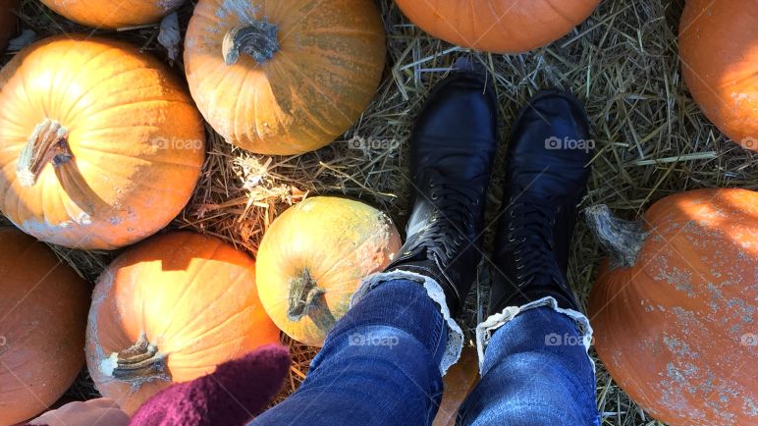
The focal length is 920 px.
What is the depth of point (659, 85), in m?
1.020
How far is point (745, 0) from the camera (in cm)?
87.7
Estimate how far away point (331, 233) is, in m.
1.022
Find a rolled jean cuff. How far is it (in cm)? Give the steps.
Position in the image: (436, 300)
Edges: (368, 274), (462, 344)
Size in the image = sqrt((462 - 368)^2 + (344 - 274)^2) = 117 px
Actual size: about 12.1 cm
Distance = focal length * actual size / size in the image = 920 * 12.1 / 117 = 95.1 cm
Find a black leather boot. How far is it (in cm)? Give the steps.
Position in the image: (450, 181)
Edges: (453, 314), (465, 58)
Size in the image = sqrt((465 - 453)^2 + (314 - 58)^2) = 256 px
Actual size: about 29.0 cm
Distance = focal length * actual size / size in the image = 920 * 29.0 / 256 = 104.2 cm
